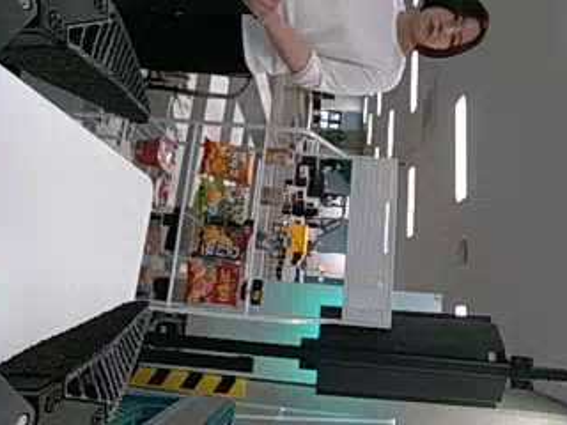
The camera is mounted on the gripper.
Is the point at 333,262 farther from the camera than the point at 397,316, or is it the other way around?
the point at 333,262
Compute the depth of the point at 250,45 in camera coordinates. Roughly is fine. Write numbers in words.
one hundred five centimetres
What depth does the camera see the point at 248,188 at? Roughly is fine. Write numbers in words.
one hundred sixty-eight centimetres
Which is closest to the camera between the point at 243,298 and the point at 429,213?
the point at 243,298
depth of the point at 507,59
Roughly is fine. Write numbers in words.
three hundred fifty-six centimetres
